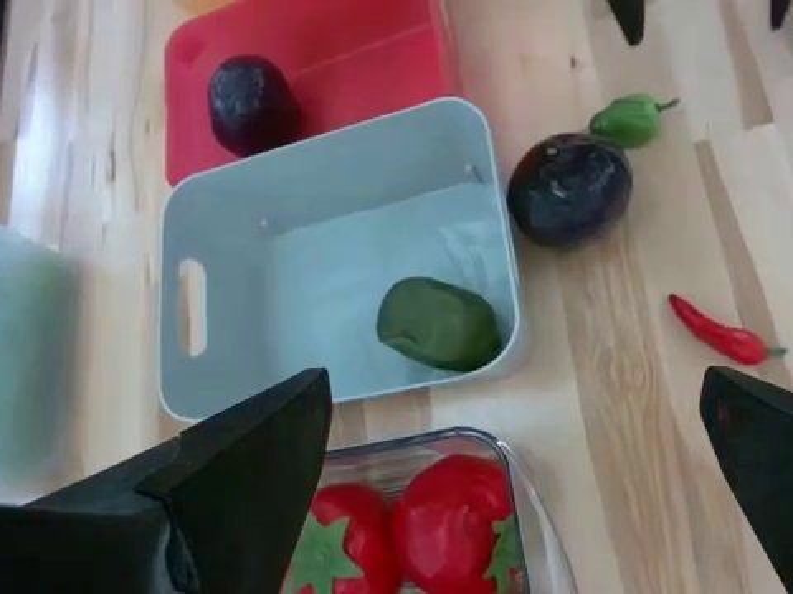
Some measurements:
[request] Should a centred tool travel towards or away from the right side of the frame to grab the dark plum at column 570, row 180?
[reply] towards
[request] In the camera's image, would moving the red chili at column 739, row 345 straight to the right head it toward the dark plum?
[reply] no
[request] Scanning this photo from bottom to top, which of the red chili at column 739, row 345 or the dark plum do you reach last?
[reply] the dark plum
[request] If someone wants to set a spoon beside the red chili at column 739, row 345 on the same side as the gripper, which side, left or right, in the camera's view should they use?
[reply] left
